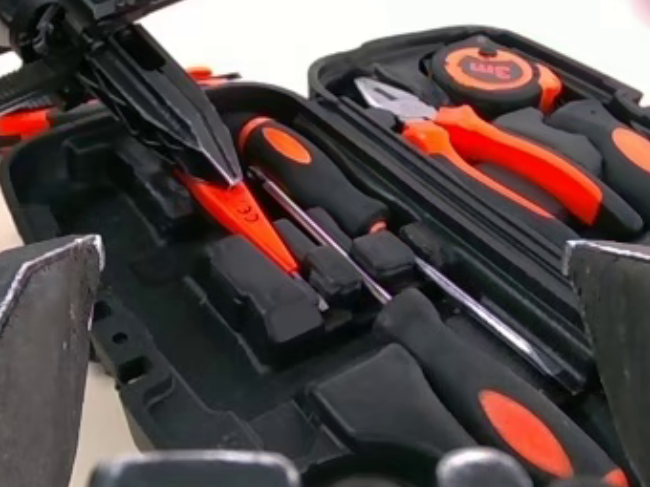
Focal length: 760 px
Between pixel (532,447) and pixel (566,67), which is further from where the shot was taken?
pixel (566,67)
What is the distance between the camera and pixel (232,119) (millimeters)? No need to be exact. Digits only.
344
As seen in the photo, which lies farther from the camera: pixel (253,423) or pixel (280,107)?
pixel (280,107)
